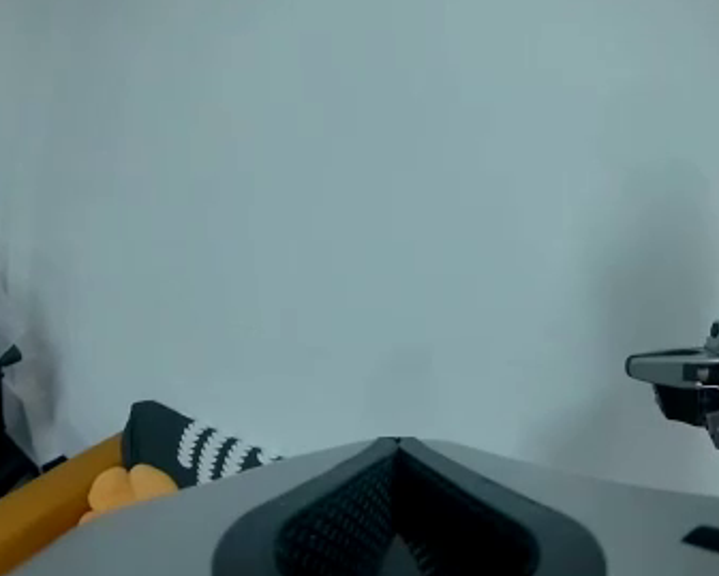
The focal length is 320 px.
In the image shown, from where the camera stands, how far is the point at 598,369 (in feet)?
1.856

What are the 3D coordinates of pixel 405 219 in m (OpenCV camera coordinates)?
(0.090, -0.136, 0.626)

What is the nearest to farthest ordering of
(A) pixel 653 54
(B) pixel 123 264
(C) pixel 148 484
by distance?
(A) pixel 653 54, (C) pixel 148 484, (B) pixel 123 264

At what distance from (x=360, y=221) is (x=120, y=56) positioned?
95.5cm

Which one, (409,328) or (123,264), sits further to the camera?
(123,264)

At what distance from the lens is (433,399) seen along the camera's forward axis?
2.142ft

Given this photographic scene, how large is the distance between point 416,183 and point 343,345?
369mm

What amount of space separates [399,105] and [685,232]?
0.674m

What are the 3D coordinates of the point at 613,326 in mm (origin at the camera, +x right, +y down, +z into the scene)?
(518, 83, 550)

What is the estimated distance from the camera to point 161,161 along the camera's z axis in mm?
751

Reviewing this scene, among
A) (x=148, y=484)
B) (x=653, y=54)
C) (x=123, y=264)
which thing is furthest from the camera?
(x=123, y=264)

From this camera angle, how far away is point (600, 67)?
1.610 feet

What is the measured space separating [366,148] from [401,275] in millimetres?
269

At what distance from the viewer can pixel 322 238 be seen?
26.39 inches

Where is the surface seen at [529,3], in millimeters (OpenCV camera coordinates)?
(357, -625, 505)

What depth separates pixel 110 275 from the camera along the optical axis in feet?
2.728

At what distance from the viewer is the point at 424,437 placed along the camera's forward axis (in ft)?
2.184

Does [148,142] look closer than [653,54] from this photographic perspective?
No

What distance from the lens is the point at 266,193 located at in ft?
2.261

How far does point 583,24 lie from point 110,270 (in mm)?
1357

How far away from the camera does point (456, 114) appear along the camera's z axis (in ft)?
1.896

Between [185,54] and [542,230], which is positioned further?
[185,54]

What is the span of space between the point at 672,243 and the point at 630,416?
15.55 inches
